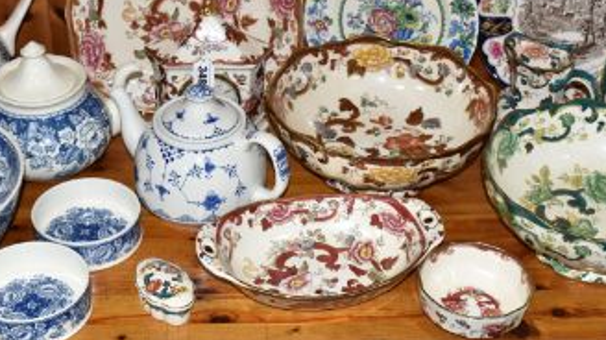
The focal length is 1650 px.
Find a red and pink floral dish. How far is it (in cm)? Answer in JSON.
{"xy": [320, 248], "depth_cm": 191.4}
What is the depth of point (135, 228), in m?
1.90
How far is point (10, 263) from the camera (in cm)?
186.5
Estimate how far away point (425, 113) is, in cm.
205.4
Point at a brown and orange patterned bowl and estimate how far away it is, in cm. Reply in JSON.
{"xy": [379, 113], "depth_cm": 206.1}
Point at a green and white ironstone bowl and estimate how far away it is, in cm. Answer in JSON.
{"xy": [603, 189], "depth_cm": 196.3}
